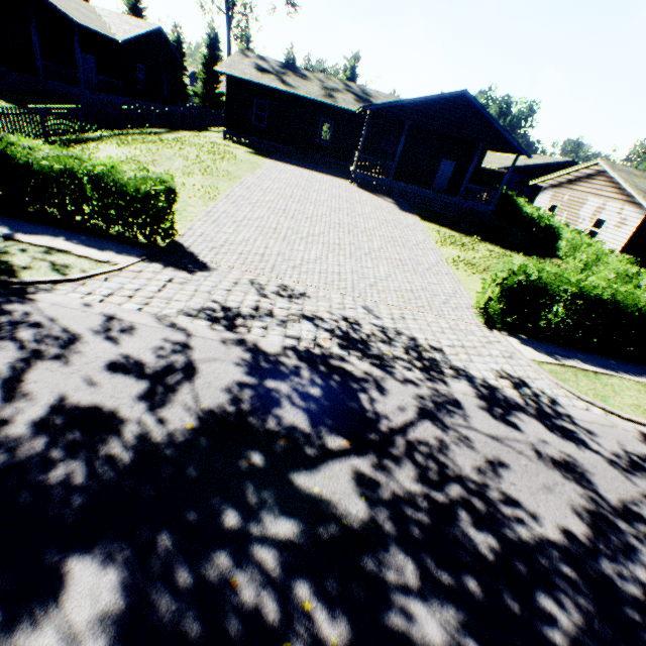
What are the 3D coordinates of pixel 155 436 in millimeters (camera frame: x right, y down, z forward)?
(-2148, 1460, 4152)

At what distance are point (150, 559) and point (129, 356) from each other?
3.13 metres

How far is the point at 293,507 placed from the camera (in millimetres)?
3822

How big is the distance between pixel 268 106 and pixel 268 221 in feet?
54.5

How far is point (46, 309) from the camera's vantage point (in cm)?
572

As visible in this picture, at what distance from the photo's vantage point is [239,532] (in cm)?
346

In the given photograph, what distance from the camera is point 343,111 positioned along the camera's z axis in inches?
947

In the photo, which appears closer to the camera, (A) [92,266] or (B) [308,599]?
(B) [308,599]

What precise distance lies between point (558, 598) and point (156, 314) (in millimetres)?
7323

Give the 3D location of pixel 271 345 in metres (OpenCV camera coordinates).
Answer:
(-1.03, 0.45, 6.40)

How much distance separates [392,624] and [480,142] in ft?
80.3

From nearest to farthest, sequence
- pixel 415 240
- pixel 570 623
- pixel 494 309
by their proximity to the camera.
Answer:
pixel 570 623
pixel 494 309
pixel 415 240

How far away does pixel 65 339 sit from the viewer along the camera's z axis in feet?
17.1

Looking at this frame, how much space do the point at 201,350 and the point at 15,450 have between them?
2.67 meters

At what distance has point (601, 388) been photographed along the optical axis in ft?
26.7

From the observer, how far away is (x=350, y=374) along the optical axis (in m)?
6.23

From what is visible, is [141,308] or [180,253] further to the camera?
[180,253]

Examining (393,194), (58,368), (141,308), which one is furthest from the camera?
(393,194)

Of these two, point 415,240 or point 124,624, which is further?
point 415,240

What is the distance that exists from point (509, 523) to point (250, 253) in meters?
8.91

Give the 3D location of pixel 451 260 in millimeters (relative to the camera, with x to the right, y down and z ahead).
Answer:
(5647, -2724, 14172)

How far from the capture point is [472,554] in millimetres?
3857

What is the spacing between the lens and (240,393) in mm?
5141
